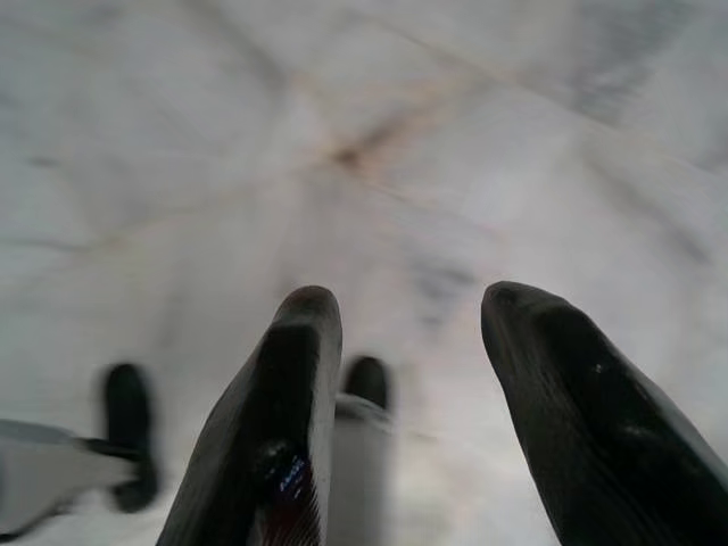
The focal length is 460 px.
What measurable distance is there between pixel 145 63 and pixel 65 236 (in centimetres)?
32.7

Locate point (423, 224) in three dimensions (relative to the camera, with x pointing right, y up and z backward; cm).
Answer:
(9.0, 6.6, -67.6)

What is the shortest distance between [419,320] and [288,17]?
1.819 feet

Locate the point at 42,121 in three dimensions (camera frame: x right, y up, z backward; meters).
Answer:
(-0.553, 0.256, -0.786)

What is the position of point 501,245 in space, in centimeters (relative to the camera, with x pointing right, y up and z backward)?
(20.4, 3.5, -67.5)

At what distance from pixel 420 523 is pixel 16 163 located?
866 mm

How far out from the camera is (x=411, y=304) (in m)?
0.656

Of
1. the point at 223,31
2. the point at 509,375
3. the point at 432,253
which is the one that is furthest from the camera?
the point at 223,31

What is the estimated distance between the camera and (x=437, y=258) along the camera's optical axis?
66.6cm

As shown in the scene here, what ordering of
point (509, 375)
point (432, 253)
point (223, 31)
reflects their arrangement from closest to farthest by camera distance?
point (509, 375)
point (432, 253)
point (223, 31)

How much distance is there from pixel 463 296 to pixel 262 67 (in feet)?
1.652

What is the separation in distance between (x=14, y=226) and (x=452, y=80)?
763mm

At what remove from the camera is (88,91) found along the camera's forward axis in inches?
31.09

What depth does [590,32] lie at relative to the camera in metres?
0.756

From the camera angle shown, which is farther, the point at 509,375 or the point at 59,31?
the point at 59,31

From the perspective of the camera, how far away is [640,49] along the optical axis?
756 millimetres

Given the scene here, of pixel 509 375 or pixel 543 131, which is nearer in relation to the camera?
pixel 509 375

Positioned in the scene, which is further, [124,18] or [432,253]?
[124,18]

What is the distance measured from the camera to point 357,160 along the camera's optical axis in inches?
27.64

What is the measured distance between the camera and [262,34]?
77.5 centimetres

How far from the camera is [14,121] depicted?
0.787 metres

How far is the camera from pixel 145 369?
668mm

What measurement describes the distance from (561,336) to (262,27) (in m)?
0.848
